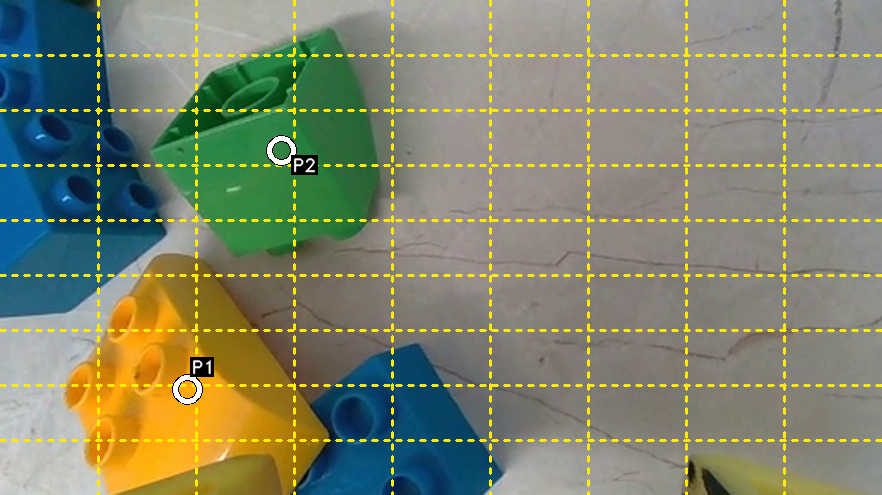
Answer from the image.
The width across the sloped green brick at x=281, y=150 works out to 4 cm.
